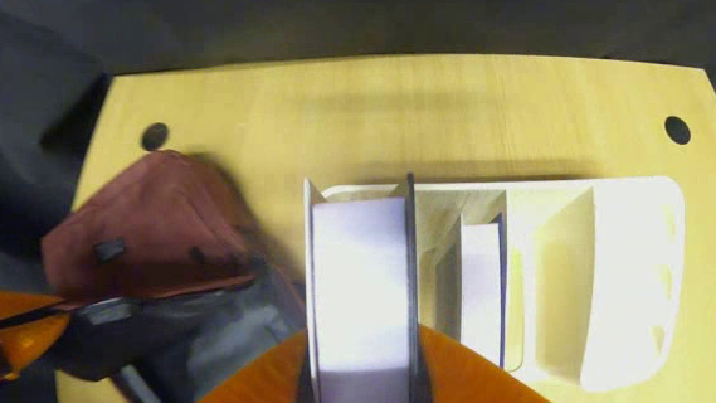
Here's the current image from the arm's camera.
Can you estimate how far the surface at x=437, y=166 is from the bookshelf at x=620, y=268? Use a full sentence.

The Euclidean distance from the bookshelf at x=620, y=268 to the surface at x=437, y=166 measures 292 mm.

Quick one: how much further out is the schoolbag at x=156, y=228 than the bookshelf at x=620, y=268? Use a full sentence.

Taking the bookshelf at x=620, y=268 as the reference, the schoolbag at x=156, y=228 is farther away by 102 mm.

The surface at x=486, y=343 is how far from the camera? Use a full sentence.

In camera coordinates, the surface at x=486, y=343 has a depth of 254 mm.

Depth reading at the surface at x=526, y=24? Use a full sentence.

From the lens, the surface at x=526, y=24 is about 431 mm away.

